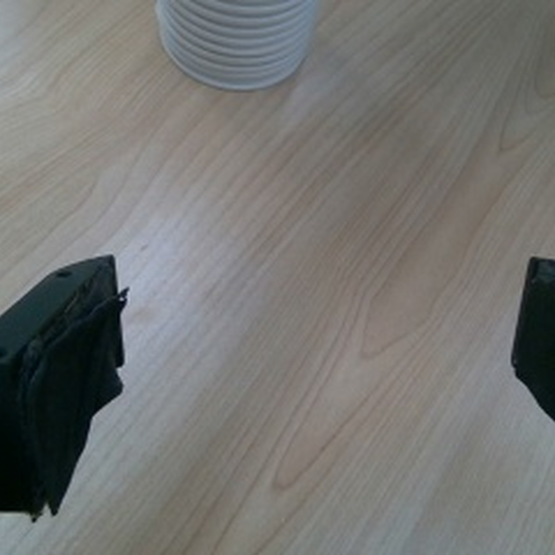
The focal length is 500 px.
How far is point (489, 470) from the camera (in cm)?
18.4
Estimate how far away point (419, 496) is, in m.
0.177
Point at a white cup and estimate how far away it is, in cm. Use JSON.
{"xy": [237, 40], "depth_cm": 20.8}
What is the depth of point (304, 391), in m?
0.186
